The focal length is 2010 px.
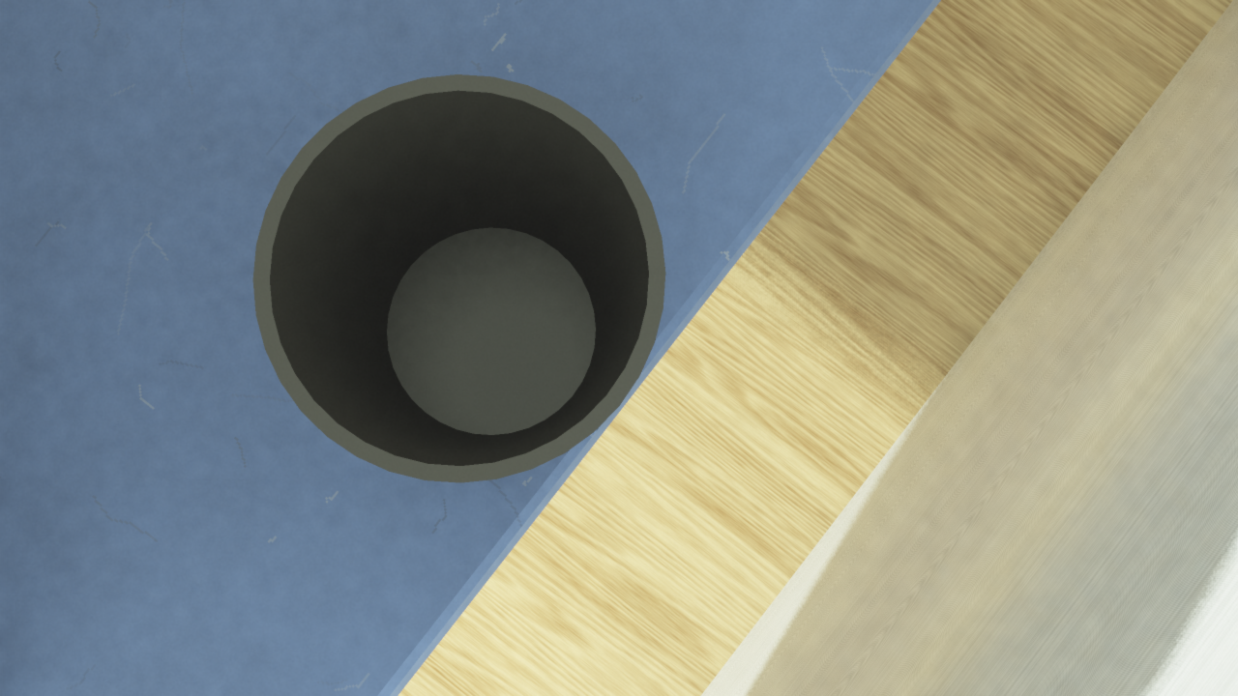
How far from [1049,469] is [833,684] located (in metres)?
0.119

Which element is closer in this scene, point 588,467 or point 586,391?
point 586,391

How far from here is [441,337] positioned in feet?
1.447

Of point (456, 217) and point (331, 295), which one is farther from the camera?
point (456, 217)

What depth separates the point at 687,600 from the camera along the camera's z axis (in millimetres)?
1037

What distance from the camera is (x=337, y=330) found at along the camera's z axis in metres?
0.401

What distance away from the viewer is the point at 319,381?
0.372 m

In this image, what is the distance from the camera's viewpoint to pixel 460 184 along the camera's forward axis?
0.414 m

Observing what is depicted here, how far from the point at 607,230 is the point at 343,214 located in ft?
0.169

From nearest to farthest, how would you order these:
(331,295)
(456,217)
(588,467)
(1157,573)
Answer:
1. (1157,573)
2. (331,295)
3. (456,217)
4. (588,467)

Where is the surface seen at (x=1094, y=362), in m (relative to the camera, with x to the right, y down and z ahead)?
(0.132, 0.004, 0.558)

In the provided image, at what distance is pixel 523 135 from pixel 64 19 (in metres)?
0.133

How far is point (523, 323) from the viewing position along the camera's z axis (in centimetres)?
44.1

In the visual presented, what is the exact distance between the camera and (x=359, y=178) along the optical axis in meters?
0.385

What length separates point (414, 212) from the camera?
0.419 metres

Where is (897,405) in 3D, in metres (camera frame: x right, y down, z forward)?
(0.145, 0.030, 1.047)

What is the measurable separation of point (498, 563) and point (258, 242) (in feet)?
0.405

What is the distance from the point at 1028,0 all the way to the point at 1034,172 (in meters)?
0.093

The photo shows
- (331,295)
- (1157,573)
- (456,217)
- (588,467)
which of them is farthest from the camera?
(588,467)

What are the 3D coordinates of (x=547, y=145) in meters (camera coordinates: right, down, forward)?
(-0.013, -0.038, 0.381)

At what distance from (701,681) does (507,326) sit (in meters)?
0.620

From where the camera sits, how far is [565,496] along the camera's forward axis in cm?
104.3
